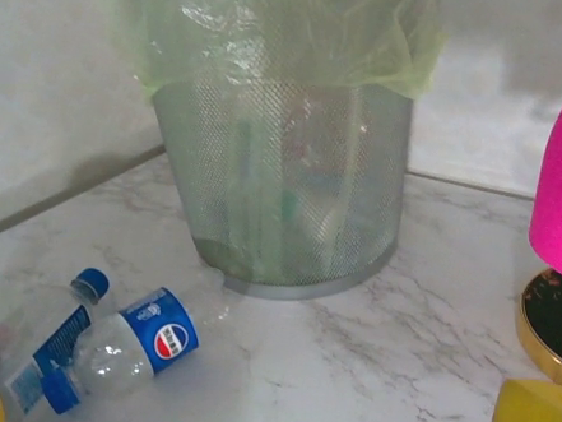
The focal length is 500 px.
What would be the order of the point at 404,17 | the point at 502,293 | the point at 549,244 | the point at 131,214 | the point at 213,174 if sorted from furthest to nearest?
the point at 131,214
the point at 502,293
the point at 213,174
the point at 404,17
the point at 549,244

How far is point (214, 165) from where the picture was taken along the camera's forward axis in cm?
40.0

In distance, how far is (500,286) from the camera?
448 mm

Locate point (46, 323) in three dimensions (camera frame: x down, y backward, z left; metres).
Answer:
(0.089, -0.385, 0.187)

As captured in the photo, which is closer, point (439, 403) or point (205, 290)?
point (439, 403)

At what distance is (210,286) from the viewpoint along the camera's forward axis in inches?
17.82

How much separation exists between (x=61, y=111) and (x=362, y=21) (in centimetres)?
55.5

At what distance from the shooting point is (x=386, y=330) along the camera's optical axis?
414mm

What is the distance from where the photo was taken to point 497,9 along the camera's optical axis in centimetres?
50.8

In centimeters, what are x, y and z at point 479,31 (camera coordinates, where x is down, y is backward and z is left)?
(-18.4, -52.7, -20.3)

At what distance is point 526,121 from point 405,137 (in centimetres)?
17.6

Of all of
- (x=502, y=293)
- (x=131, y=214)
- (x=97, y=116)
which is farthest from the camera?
(x=97, y=116)

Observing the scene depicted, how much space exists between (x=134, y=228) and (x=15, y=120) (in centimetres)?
25.6

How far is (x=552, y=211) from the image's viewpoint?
23.9 cm

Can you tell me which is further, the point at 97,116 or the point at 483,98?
the point at 97,116

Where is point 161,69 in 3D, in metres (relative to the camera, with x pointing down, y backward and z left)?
(-0.104, -0.364, 0.089)

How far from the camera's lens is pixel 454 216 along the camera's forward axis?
554 millimetres

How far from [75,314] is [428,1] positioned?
0.357m

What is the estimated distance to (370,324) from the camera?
0.421 metres

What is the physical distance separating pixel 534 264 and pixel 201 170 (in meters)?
0.312

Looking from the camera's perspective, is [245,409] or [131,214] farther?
[131,214]

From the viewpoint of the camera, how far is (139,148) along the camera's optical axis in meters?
0.854

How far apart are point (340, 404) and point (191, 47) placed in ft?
0.878
